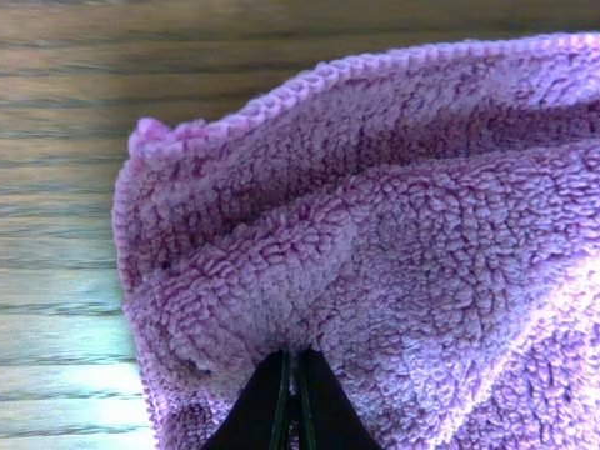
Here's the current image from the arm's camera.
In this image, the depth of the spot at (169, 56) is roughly 3.1 inches.
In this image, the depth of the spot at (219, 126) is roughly 2.9 inches.
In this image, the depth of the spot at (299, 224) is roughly 3.1 inches.
